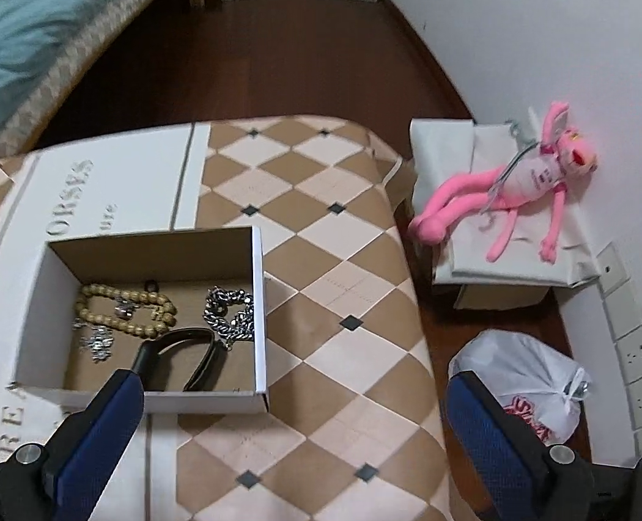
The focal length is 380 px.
<question>Would you say the white plastic bag @ (523, 384) or the white cardboard box @ (258, 317) is farther from the camera? Reply in plain English.</question>
<answer>The white plastic bag is deeper.</answer>
<question>What is the distance between the camera and the table @ (346, 341)? A rough figure will do. Reply in plain English.</question>
<answer>The depth is 12 inches.</answer>
<question>Please report how much more distance separates the camera from pixel (379, 85) than from the pink plush toy @ (517, 189). A rough figure will do. Reply in plain English.</question>
<answer>I'd say 24 inches.</answer>
<question>Pixel (145, 173) is less than 25 inches from camera, true? Yes or no?</question>
<answer>Yes</answer>
<question>Estimate the distance between the camera and pixel (317, 450). A rough figure will do. Reply in plain English.</question>
<answer>10 inches from the camera.</answer>
<question>Using depth, how far is the pink plush toy @ (517, 189) from the white cardboard box @ (258, 317)? A rough figure will do. Reply in plain English.</question>
<answer>~26 inches</answer>
<question>What distance is pixel (534, 510) from the camera at? A rough figure will do. Reply in plain English.</question>
<answer>It's roughly 2 inches from the lens.</answer>
